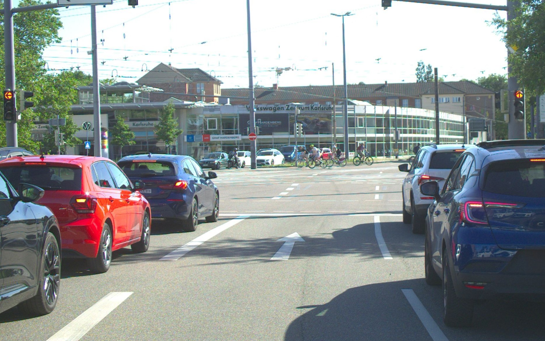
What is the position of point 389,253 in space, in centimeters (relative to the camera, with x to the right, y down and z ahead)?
(174, 123, 1485)

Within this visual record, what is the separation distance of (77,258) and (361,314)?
396 centimetres

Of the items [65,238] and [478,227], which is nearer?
[478,227]

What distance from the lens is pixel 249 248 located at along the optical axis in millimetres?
15543

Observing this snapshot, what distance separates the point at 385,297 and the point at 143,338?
10.5 feet

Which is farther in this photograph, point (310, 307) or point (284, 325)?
point (310, 307)

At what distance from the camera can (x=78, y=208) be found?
37.6 ft

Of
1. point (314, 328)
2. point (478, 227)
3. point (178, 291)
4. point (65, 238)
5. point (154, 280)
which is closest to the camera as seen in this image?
point (478, 227)

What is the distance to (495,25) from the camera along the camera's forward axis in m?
20.3

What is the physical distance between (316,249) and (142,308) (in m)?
6.14

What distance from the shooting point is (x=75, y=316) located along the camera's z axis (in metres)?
9.13

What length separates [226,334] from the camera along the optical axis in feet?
27.4

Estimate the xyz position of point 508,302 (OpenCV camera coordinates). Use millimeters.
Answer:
(1852, 1028, 7879)

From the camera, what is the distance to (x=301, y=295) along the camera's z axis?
416 inches

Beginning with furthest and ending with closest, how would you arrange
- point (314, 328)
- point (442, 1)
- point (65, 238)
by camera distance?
point (442, 1) > point (65, 238) > point (314, 328)

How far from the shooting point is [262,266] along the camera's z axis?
43.0 ft

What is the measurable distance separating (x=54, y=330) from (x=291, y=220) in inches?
538

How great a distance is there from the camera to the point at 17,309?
28.7 ft

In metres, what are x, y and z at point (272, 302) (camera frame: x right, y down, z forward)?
(0.00, 1.33, 10.12)

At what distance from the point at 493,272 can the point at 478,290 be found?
7.3 inches

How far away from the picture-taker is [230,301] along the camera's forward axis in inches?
402

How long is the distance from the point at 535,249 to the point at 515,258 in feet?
0.53

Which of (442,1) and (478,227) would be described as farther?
(442,1)
